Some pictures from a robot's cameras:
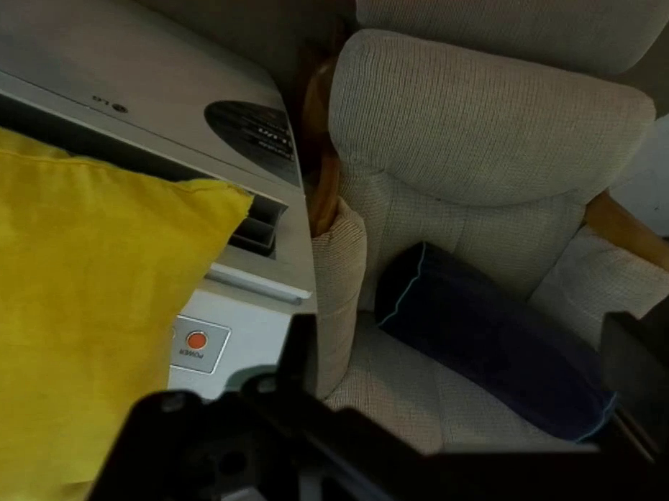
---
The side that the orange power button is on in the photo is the left.
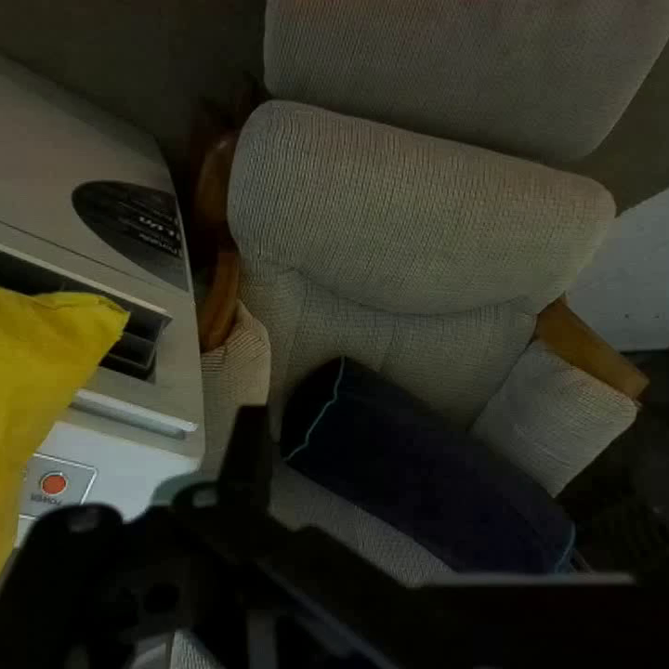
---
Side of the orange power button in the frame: left.
